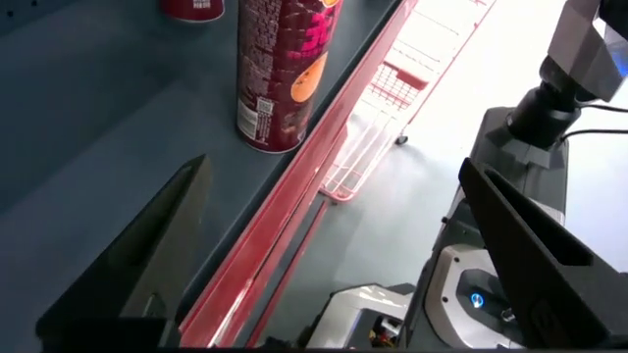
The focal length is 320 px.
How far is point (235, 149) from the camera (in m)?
0.285
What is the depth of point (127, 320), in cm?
6.5
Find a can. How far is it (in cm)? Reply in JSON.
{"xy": [287, 27], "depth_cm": 20.3}
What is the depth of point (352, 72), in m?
0.371
